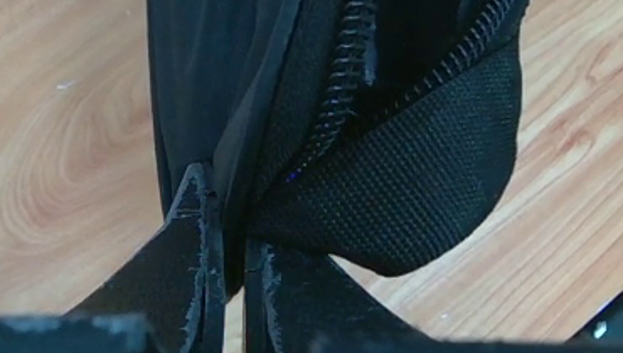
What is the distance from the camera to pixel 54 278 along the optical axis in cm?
26.9

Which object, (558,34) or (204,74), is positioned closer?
(204,74)

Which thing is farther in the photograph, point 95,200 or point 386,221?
point 95,200

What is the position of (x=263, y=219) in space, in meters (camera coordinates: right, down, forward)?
(-0.007, 0.006, 0.110)

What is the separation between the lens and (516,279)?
0.999 ft

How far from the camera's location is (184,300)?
3.23 inches

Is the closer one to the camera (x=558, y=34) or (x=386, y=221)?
(x=386, y=221)

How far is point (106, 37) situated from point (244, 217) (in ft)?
0.62

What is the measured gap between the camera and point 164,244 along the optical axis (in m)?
0.10

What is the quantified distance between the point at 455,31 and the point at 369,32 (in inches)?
0.63

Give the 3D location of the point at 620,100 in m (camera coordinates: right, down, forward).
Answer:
(0.130, -0.033, 0.320)

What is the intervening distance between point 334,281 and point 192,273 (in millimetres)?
17

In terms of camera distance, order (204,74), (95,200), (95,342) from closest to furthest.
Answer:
1. (95,342)
2. (204,74)
3. (95,200)

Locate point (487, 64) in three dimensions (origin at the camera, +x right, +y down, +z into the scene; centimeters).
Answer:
(2.7, -1.7, 11.4)

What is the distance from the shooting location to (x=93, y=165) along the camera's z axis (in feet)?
0.90

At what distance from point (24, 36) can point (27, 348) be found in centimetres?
26.6

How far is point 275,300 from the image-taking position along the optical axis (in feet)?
0.27

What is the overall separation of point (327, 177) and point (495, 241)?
0.688 ft

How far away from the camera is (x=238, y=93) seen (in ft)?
0.42

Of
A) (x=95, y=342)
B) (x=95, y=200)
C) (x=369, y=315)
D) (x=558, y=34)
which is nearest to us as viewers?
(x=95, y=342)

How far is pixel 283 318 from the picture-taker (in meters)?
0.08

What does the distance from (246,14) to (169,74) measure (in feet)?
0.08

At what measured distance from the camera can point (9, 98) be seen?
0.883 feet
